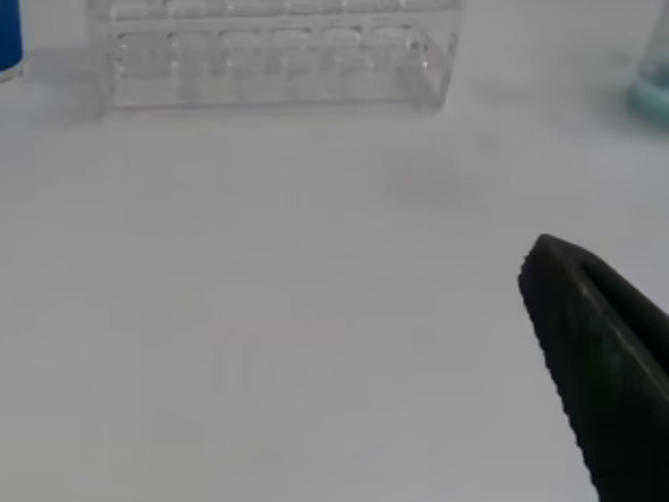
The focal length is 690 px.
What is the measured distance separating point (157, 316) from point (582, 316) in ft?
0.77

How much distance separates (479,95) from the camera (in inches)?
20.34

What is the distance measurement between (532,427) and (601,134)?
259 millimetres

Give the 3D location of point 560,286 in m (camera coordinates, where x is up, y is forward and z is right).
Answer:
(-0.006, 0.113, 0.033)

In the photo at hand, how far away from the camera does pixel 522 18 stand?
25.02 inches

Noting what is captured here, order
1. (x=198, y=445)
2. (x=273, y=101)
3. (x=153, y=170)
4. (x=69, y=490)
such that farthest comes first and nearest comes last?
(x=273, y=101) > (x=153, y=170) > (x=198, y=445) > (x=69, y=490)

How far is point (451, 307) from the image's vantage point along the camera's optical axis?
337mm

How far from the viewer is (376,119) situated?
477 millimetres

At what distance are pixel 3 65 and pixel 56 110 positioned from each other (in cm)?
7.0

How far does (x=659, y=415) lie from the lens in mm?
90

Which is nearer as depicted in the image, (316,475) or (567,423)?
(316,475)

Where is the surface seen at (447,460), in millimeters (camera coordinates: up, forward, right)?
(-78, 268, 40)

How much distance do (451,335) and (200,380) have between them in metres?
0.11

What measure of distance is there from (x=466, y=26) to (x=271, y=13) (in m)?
0.22

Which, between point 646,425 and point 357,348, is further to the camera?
point 357,348

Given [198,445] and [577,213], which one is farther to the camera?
[577,213]

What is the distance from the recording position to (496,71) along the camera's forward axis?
54.8 cm

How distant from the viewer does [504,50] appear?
22.89 inches

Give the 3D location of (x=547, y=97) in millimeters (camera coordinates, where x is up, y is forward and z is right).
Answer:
(105, 521, 142)

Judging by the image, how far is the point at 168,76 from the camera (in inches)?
18.03

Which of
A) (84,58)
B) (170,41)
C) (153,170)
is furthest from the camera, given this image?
(84,58)

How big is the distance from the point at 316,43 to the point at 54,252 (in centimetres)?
22.5

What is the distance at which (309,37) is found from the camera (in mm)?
461
